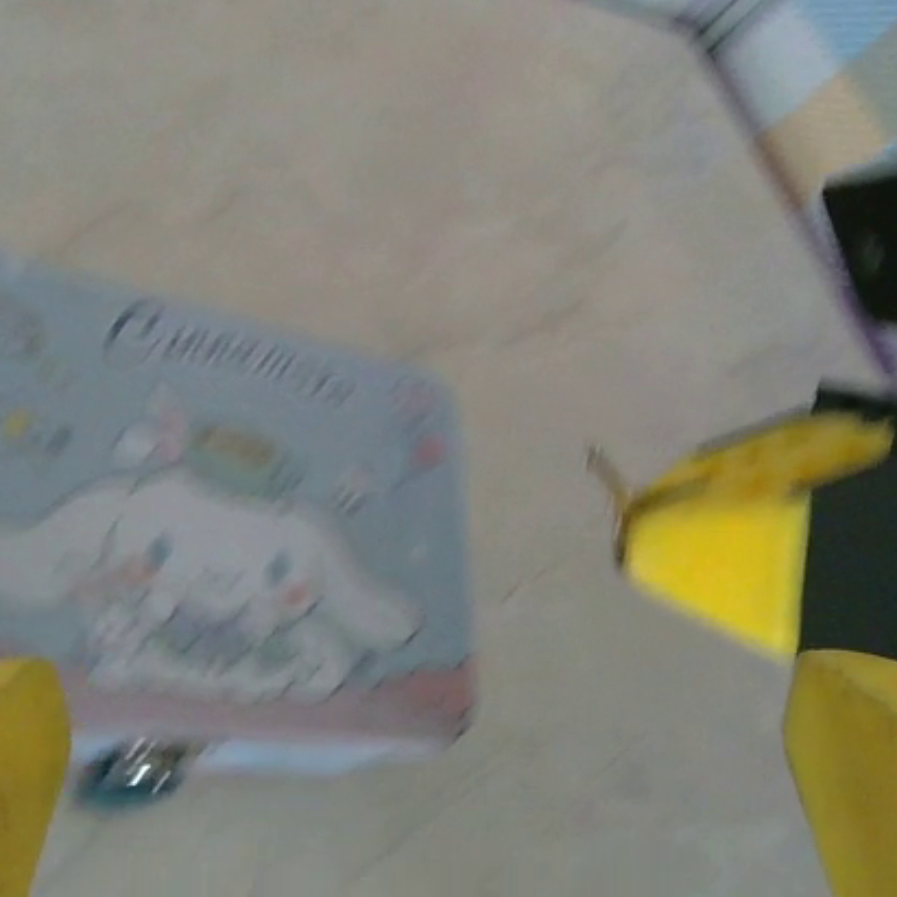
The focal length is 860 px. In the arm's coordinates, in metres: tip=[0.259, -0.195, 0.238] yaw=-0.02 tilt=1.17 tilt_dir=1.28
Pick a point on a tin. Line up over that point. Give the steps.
Tin: at (171, 507)
Going straight down, the gripper lands at: (14, 891)
Offset right in the image ~ 0.004 m
Offset up in the image ~ 0.087 m
Image right, in the arm's axes = (cos(yaw), sin(yaw)) = (cos(-0.02), sin(-0.02)) = (1.000, -0.020)
Image up, in the arm's axes = (-sin(yaw), cos(yaw)) = (0.020, 1.000)
Move = offset right * image right + offset up * image up = 0.004 * (1.000, -0.020) + 0.087 * (0.020, 1.000) = (0.006, 0.087) m
Target = tip + move = (0.259, -0.195) + (0.006, 0.087) = (0.265, -0.108) m
Length of the move = sqrt(0.006**2 + 0.087**2) = 0.087 m
Lined up to begin with (within 0.02 m)? 0.087 >= 0.02, so no
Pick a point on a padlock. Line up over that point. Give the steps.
Padlock: at (136, 773)
Going straight down, the gripper lands at: (14, 891)
Offset right in the image ~ 0.019 m
Offset up in the image ~ 0.026 m
Image right, in the arm's axes = (cos(yaw), sin(yaw)) = (cos(-0.02), sin(-0.02)) = (1.000, -0.020)
Image up, in the arm's axes = (-sin(yaw), cos(yaw)) = (0.020, 1.000)
Move = offset right * image right + offset up * image up = 0.019 * (1.000, -0.020) + 0.026 * (0.020, 1.000) = (0.020, 0.026) m
Target = tip + move = (0.259, -0.195) + (0.020, 0.026) = (0.279, -0.169) m
Length of the move = sqrt(0.020**2 + 0.026**2) = 0.033 m
Lined up to begin with (within 0.02 m)? 0.033 >= 0.02, so no
